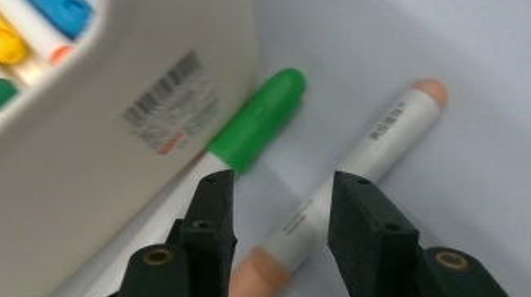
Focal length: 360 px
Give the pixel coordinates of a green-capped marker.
(257,119)
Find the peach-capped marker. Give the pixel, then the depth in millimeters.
(383,137), 127 millimetres
